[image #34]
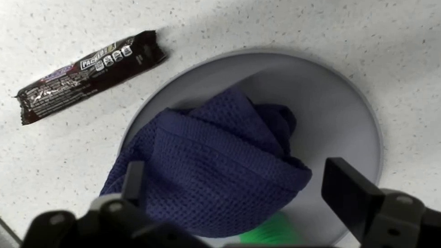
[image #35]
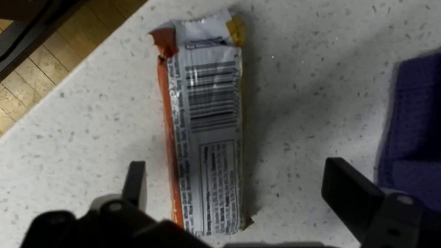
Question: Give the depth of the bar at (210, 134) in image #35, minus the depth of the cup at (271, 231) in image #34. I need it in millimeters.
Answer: -183 mm

